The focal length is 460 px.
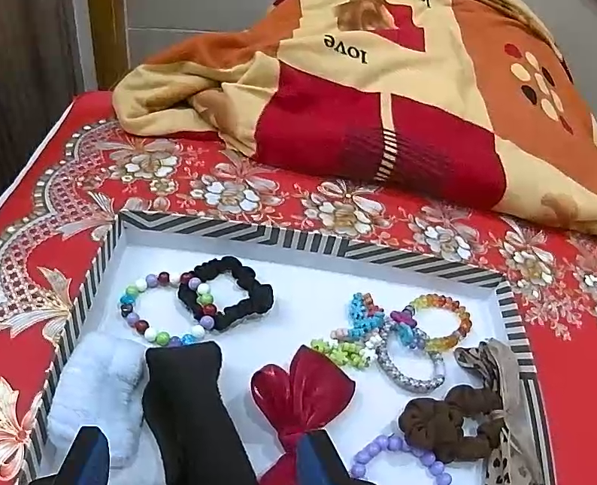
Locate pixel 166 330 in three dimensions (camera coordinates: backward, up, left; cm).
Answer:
(-31.3, -6.1, 9.3)

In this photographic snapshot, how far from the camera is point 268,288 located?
0.343 metres

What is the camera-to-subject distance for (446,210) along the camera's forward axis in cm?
49.6

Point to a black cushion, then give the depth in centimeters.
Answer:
(204, 434), 23.2 centimeters

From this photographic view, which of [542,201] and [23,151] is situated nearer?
[542,201]

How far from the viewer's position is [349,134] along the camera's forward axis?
468 millimetres

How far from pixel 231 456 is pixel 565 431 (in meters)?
0.285

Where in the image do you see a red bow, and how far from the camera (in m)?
[301,419], 0.264 m

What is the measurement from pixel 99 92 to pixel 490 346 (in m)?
0.527

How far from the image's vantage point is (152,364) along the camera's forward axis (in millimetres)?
248

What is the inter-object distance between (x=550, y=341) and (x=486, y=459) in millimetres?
165

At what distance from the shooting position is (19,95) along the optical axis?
1.823 feet

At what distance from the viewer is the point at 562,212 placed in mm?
498

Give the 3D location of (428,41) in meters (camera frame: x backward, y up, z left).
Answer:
(-0.565, 0.270, -0.182)

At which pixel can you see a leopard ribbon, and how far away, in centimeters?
(504, 441), 27.5 centimeters

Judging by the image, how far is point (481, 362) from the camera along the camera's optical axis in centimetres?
32.6

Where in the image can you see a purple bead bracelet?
(410, 471)

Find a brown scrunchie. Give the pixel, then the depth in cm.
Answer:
(448, 422), 27.7 cm

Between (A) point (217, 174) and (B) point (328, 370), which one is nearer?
(B) point (328, 370)

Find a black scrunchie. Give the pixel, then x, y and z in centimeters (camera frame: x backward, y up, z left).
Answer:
[226,295], at (-34.8, -4.0, 5.4)

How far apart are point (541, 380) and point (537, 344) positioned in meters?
0.039

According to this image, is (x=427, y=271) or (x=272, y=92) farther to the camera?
(x=272, y=92)

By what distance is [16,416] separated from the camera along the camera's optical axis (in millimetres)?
244
